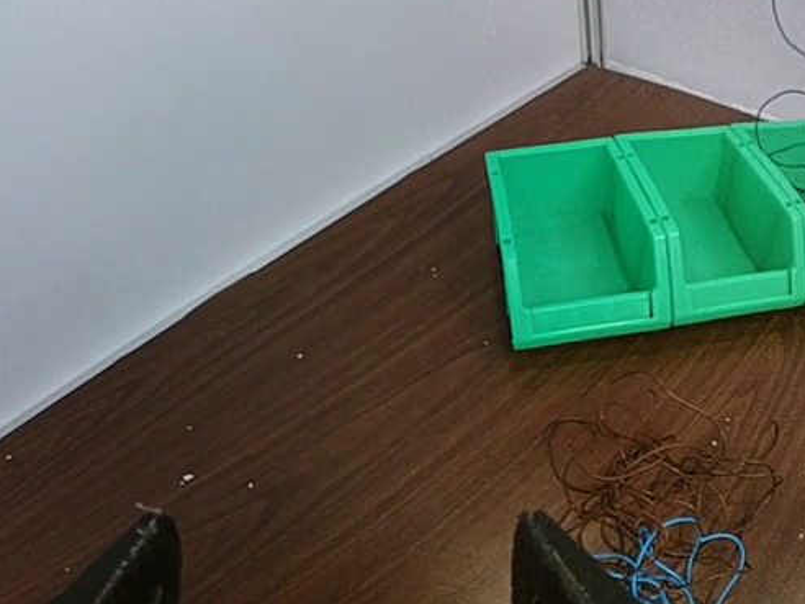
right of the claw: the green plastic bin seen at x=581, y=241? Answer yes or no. Yes
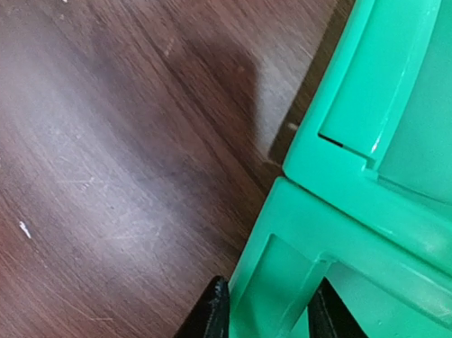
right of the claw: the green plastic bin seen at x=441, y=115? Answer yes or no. Yes
